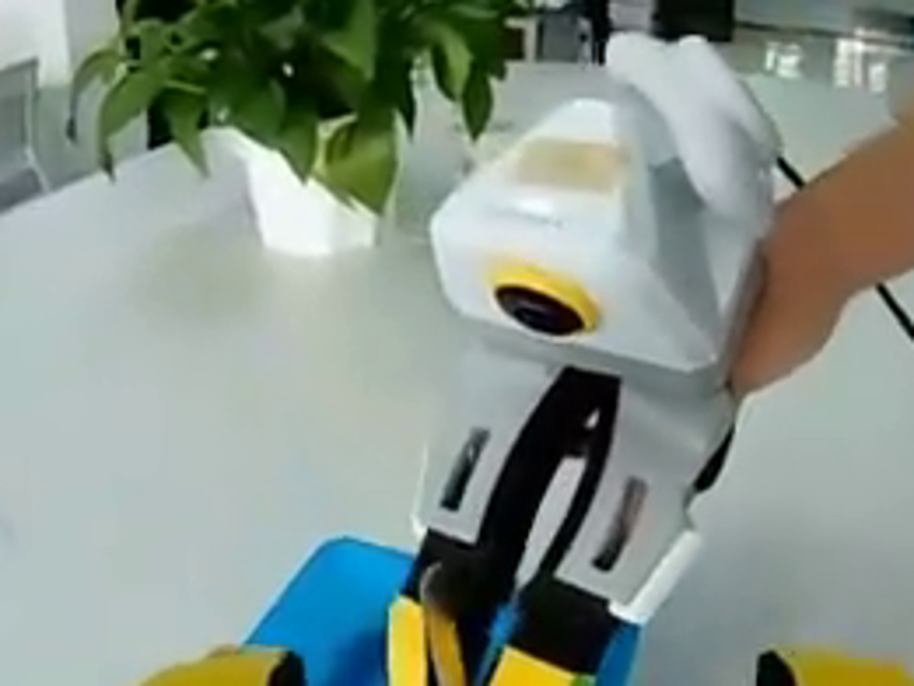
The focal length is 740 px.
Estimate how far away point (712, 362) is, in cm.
17.6
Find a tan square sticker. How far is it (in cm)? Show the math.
Pixel: (586, 166)
Opposite edges: (516, 161), (621, 169)
Span in pixels = √((621 - 516)² + (169 - 161)²) = 105 px
Physical span ≈ 2.4 cm
Depth = focal length × physical span / span in pixels = 740 × 2.4 / 105 = 16.9 cm
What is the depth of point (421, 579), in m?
0.20
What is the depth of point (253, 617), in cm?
29.1
